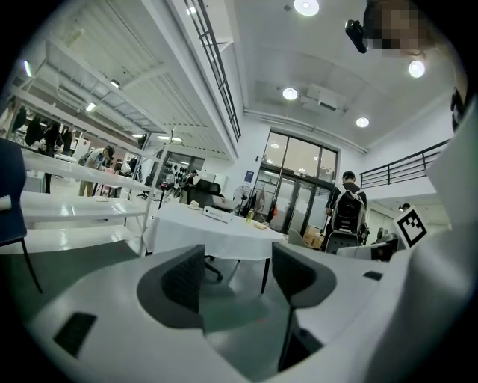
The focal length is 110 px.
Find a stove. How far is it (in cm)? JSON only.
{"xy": [217, 214], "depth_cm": 101.6}
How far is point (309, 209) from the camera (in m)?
4.275
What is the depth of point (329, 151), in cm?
445.5
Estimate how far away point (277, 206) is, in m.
4.480
